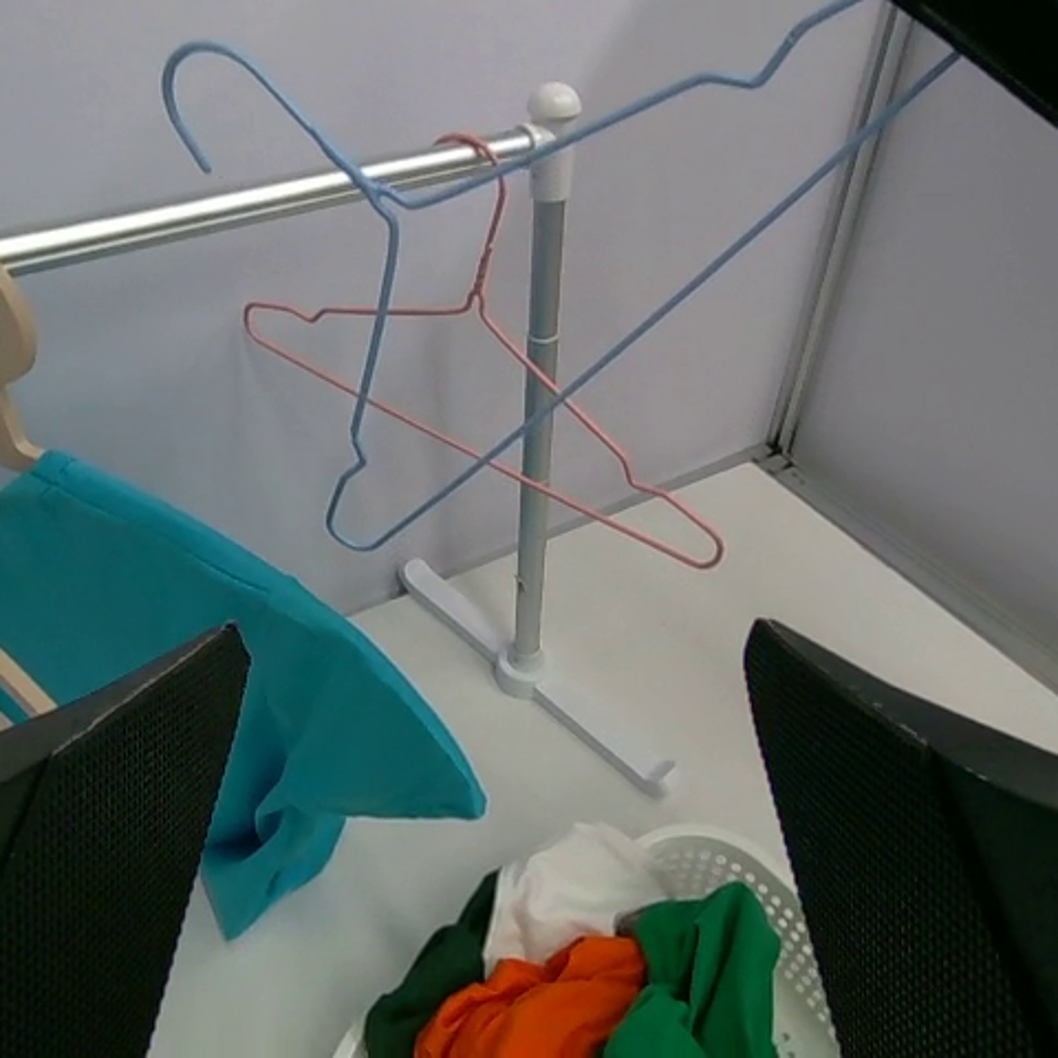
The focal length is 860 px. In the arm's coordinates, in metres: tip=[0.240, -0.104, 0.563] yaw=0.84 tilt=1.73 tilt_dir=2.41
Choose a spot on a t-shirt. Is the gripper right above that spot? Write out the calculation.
T-shirt: pixel (120, 596)
Where the gripper would land: below the picture
Error right in the picture ~ -0.187 m
Error up in the picture ~ 0.201 m
Picture right, in the arm's axes = (cos(yaw), sin(yaw)) = (cos(0.84), sin(0.84)) = (0.667, 0.745)
Picture up, in the arm's axes = (-sin(yaw), cos(yaw)) = (-0.745, 0.667)
Move = error right * picture right + error up * picture up = -0.187 * (0.667, 0.745) + 0.201 * (-0.745, 0.667) = (-0.274, -0.005) m
Target = tip + move = (0.240, -0.104) + (-0.274, -0.005) = (-0.034, -0.109) m
Length of the move = sqrt((-0.274)**2 + (-0.005)**2) = 0.274 m
Lined up (within 0.02 m)? 0.274 >= 0.02, so no
